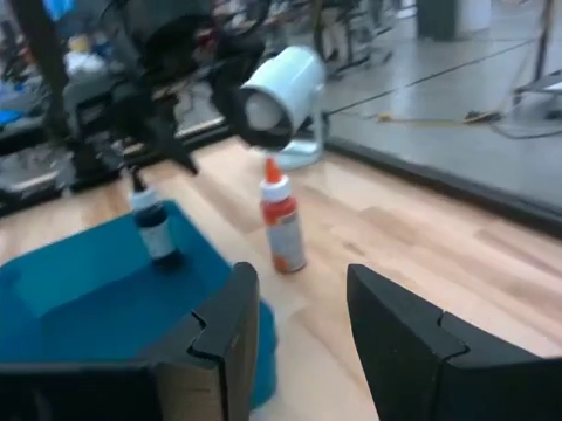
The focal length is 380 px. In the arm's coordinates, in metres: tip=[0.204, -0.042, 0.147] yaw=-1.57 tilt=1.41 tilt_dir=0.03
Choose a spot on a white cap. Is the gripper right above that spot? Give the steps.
White cap: pixel (144, 200)
Going straight down, the gripper lands: below the image
Offset right in the image ≈ -0.151 m
Offset up in the image ≈ 0.256 m
Image right, in the arm's axes = (cos(yaw), sin(yaw)) = (cos(-1.57), sin(-1.57)) = (0.001, -1.000)
Image up, in the arm's axes = (-sin(yaw), cos(yaw)) = (1.000, 0.001)
Move = offset right × image right + offset up × image up = -0.151 × (0.001, -1.000) + 0.256 × (1.000, 0.001) = (0.256, 0.151) m
New position = tip + move = (0.204, -0.042) + (0.256, 0.151) = (0.460, 0.109) m
Length of the move = √(0.256² + 0.151²) = 0.297 m
Lined up (within 0.02 m)? 0.297 ≥ 0.02, so no
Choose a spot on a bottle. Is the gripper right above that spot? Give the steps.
Bottle: pixel (280, 204)
Going straight down, the gripper lands: below the image
Offset right in the image ≈ -0.014 m
Offset up in the image ≈ 0.222 m
Image right, in the arm's axes = (cos(yaw), sin(yaw)) = (cos(-1.57), sin(-1.57)) = (0.001, -1.000)
Image up, in the arm's axes = (-sin(yaw), cos(yaw)) = (1.000, 0.001)
Move = offset right × image right + offset up × image up = -0.014 × (0.001, -1.000) + 0.222 × (1.000, 0.001) = (0.222, 0.014) m
New position = tip + move = (0.204, -0.042) + (0.222, 0.014) = (0.426, -0.028) m
Length of the move = √(0.222² + 0.014²) = 0.222 m
Lined up (within 0.02 m)? 0.222 ≥ 0.02, so no
